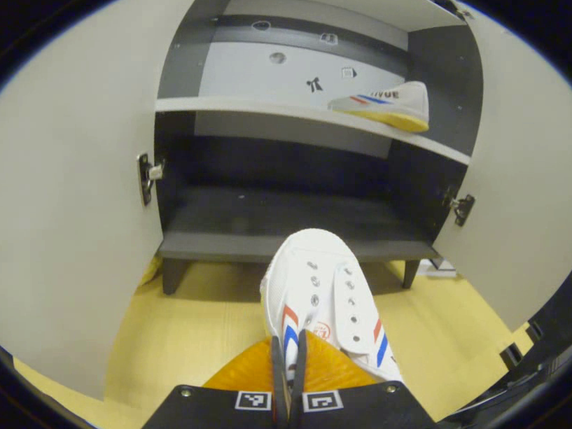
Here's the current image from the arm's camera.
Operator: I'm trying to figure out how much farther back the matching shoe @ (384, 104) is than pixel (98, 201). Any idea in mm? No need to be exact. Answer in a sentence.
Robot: The gap is 118 mm.
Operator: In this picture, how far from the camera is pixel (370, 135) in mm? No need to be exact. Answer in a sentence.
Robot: It's roughly 636 mm from the lens.
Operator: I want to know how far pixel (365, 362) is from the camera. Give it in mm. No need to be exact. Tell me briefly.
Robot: Maybe 105 mm.
